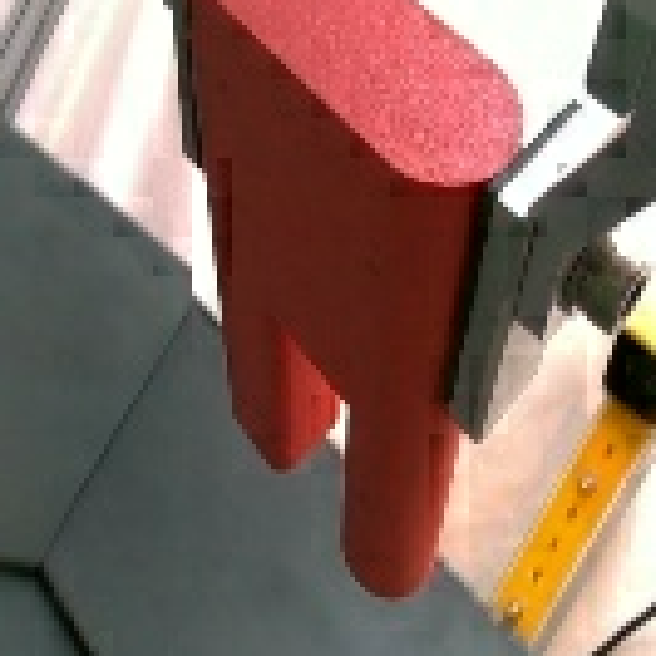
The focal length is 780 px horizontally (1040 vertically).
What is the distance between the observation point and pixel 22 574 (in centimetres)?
45.1

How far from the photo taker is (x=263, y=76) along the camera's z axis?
4.78 inches

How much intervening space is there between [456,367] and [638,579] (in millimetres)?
464

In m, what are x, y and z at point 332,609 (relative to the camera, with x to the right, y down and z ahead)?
(0.003, 0.127, 0.459)

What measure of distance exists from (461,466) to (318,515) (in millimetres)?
140

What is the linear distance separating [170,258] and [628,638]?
39.5 centimetres

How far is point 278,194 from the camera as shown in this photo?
0.132 m

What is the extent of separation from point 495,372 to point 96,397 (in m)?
0.440

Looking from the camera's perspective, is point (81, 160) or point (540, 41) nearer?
point (540, 41)

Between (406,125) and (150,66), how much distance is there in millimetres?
809

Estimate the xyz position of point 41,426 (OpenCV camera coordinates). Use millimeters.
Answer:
(-178, 46, 471)

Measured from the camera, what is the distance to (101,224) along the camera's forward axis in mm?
548

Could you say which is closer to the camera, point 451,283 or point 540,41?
point 451,283

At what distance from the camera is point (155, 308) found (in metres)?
0.588

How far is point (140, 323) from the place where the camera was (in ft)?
1.872

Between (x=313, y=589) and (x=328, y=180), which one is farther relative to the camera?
(x=313, y=589)

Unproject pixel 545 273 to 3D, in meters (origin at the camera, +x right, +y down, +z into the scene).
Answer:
(0.029, -0.005, 0.105)

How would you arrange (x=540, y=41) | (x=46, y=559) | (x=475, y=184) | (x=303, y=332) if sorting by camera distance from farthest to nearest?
(x=540, y=41), (x=46, y=559), (x=303, y=332), (x=475, y=184)

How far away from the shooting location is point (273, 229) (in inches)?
5.48

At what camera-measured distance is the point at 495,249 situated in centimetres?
10.7

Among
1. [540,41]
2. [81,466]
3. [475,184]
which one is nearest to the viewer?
[475,184]

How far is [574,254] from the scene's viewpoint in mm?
101

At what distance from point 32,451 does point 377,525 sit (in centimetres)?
35.7
